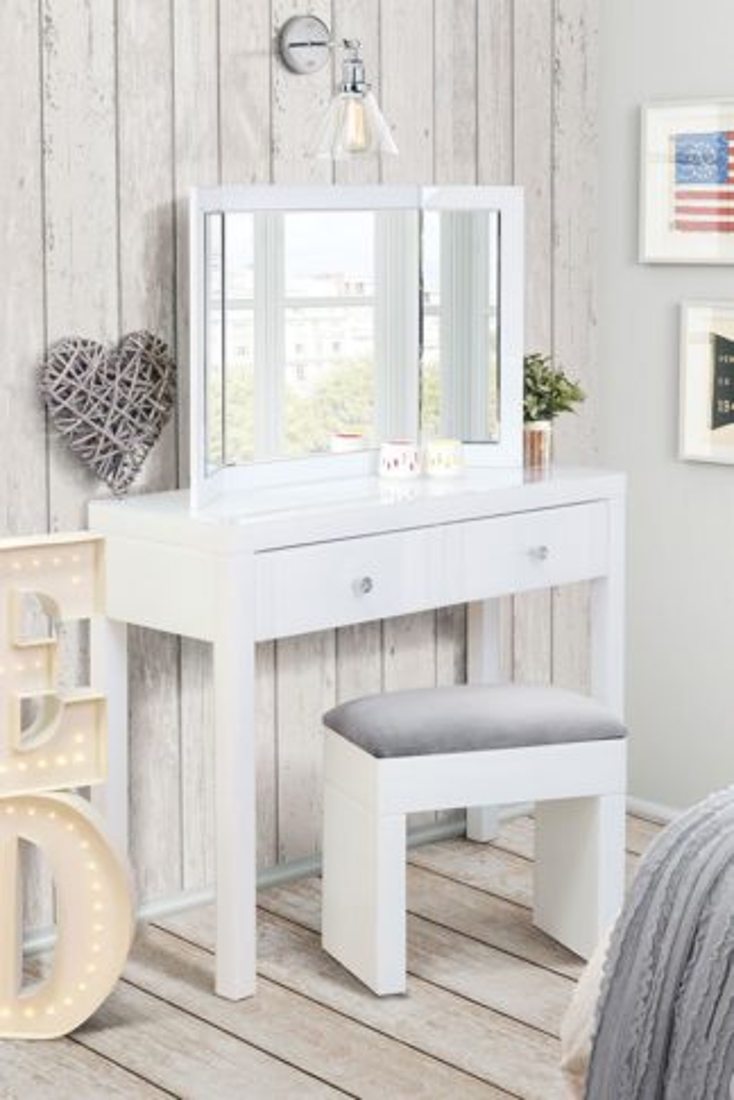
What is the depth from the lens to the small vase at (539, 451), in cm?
395.1
